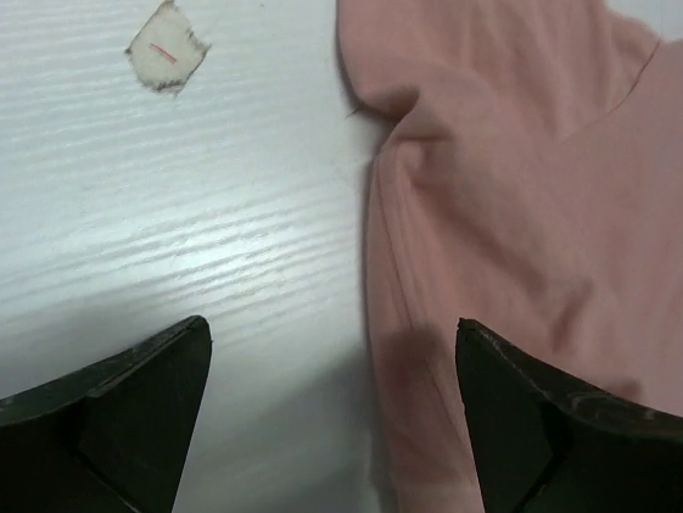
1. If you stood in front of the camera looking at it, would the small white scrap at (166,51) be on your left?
no
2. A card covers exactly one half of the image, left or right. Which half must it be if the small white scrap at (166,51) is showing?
right
